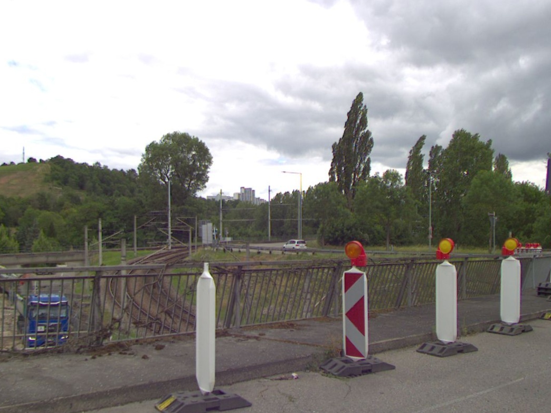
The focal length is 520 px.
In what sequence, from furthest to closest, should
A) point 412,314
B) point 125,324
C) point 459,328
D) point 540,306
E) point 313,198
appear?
point 313,198, point 540,306, point 412,314, point 459,328, point 125,324

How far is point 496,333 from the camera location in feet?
31.6

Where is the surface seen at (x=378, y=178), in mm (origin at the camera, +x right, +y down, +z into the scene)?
(11984, -3085, 63437)

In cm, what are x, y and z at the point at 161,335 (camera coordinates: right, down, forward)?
(-742, 807, 3321)

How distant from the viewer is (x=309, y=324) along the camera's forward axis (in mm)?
8267

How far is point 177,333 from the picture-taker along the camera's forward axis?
113ft

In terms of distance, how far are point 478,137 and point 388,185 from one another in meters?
25.7

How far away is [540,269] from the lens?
16.0m

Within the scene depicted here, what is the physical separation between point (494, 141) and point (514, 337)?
265 ft

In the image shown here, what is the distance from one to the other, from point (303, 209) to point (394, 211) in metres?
12.5

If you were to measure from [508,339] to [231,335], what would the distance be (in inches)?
1142

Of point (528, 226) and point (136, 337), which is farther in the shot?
point (528, 226)

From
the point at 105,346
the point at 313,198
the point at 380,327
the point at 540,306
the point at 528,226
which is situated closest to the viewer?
the point at 380,327

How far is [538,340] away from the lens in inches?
322

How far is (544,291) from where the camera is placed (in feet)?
43.9

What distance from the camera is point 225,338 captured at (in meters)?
34.6

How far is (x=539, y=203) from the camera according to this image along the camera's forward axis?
7373 cm

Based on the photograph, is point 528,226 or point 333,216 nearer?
point 333,216

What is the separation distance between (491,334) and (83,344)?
108 feet

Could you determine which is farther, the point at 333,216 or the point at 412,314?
the point at 333,216

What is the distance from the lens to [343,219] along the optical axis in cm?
7286

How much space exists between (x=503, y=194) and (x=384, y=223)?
14.6 meters

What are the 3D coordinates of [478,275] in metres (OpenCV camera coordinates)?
(4.84, 1.62, 12.95)
